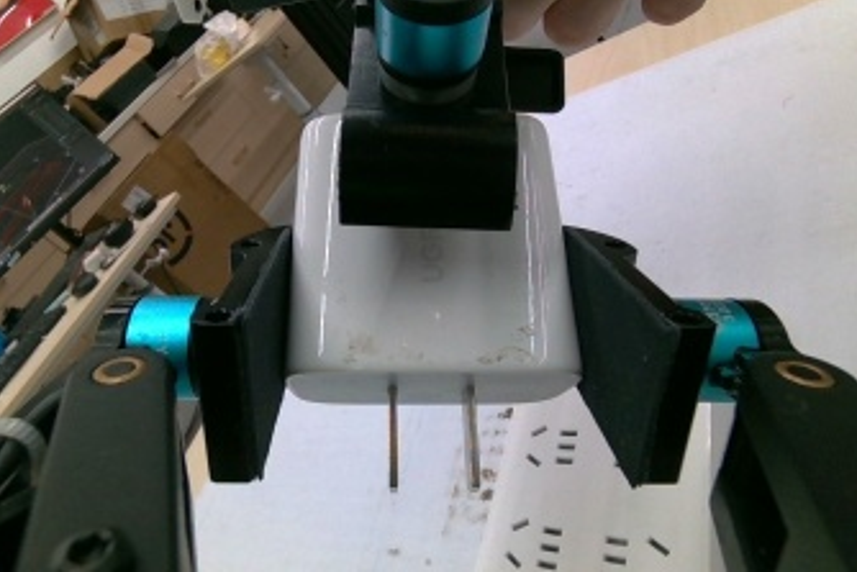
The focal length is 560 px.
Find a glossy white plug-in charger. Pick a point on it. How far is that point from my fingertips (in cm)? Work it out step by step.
Where the fingertips would meet: at (424, 301), depth ≈ 11.4 cm
Glossy white plug-in charger: at (432, 311), depth ≈ 9.3 cm
Ahead = object depth - fingertip depth = 9.3 - 11.4 = -2.1 cm
Right of the fingertips ≈ 0.0 cm
Down from the fingertips ≈ 0.0 cm
Distance = sqrt(ahead^2 + right^2 + down^2) = sqrt((-2.1)^2 + 0.0^2 + 0.0^2) = 2.1 cm
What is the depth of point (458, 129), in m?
0.088
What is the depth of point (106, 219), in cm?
218.9
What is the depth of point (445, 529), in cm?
28.1
